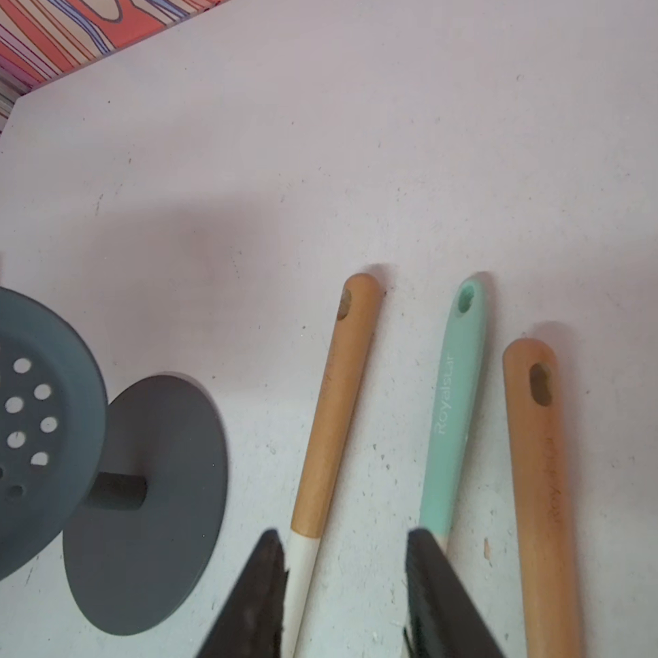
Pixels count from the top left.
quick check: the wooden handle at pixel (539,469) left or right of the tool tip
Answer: right
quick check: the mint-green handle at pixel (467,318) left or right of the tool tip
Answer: right
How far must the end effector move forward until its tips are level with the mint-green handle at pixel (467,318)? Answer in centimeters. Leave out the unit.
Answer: 13.0
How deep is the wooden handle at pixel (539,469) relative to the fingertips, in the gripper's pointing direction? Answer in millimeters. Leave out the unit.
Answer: 74
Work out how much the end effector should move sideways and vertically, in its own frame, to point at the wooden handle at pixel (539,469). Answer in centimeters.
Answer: right: 7.8; down: 5.4
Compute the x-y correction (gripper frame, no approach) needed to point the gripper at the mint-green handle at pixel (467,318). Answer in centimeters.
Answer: right: 5.8; down: 2.1
